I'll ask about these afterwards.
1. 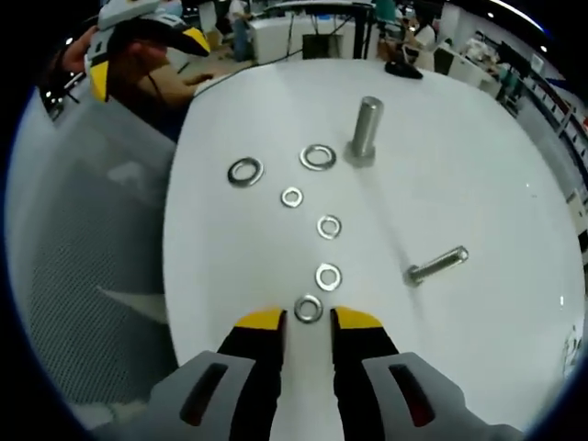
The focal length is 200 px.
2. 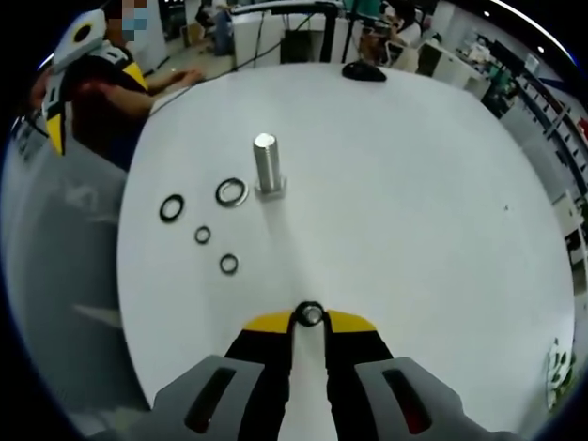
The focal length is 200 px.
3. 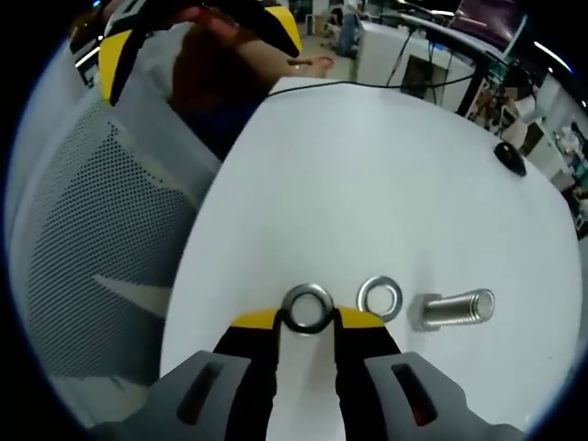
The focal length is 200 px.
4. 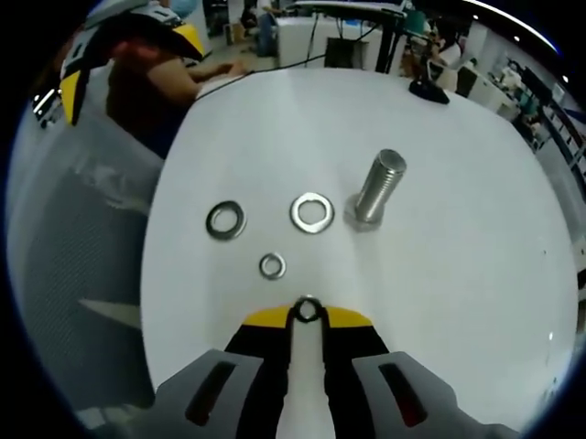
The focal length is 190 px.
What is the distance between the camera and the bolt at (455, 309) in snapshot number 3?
It's roughly 7.5 cm from the lens.
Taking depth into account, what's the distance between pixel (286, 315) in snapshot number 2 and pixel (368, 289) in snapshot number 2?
The distance is about 9.3 cm.
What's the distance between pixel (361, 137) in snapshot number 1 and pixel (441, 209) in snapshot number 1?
Straight line: 10.6 cm.
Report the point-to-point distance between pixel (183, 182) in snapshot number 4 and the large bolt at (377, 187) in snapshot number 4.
It's about 18.3 cm.
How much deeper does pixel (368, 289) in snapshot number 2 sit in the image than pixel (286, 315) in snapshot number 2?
Around 6.1 cm, I think.
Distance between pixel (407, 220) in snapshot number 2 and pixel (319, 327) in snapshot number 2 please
roughly 14.1 cm
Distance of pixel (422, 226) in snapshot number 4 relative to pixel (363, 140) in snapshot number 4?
About 11.5 cm.
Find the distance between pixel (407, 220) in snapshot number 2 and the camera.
Roughly 19.0 cm from the viewpoint.
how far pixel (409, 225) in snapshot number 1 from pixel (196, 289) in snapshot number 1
Approximately 18.4 cm.
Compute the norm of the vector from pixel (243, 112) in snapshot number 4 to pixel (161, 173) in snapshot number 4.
Roughly 13.6 cm.
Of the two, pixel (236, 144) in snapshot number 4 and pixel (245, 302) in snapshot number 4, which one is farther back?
My answer is pixel (236, 144) in snapshot number 4.
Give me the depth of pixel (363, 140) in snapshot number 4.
It's 19.9 cm away.
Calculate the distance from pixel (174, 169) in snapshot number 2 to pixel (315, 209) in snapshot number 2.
Roughly 18.7 cm.
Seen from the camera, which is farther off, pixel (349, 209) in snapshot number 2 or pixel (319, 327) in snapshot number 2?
Pixel (349, 209) in snapshot number 2 is farther.
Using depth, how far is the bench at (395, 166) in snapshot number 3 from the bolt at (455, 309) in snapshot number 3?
Roughly 15.3 cm in a straight line.
